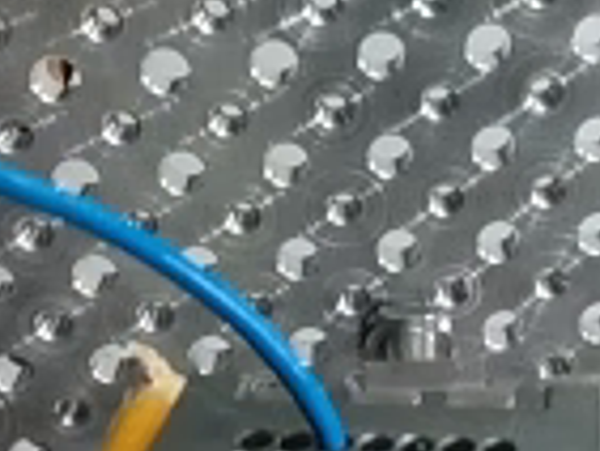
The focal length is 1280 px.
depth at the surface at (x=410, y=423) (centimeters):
11.6
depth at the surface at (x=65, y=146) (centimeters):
24.9
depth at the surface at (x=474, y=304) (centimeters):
25.8
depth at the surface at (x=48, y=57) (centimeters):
24.2
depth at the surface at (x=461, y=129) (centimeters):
24.4
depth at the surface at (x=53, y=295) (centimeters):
26.1
